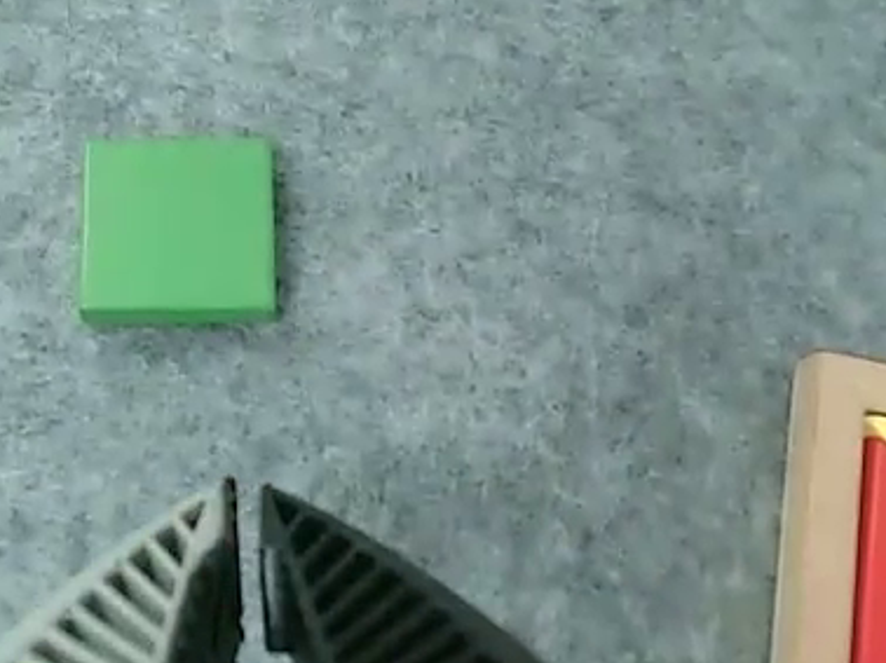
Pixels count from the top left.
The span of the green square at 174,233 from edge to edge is 3.5 centimetres.
